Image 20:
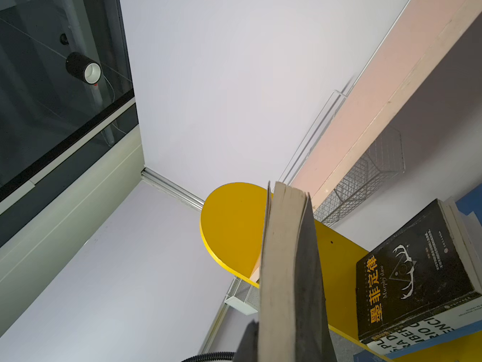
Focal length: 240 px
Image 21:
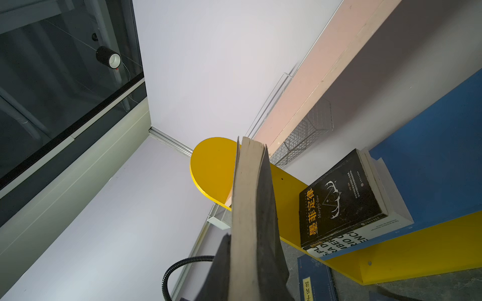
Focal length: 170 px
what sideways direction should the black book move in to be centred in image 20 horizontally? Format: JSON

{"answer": "left"}

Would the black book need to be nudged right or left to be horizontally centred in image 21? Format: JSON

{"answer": "left"}

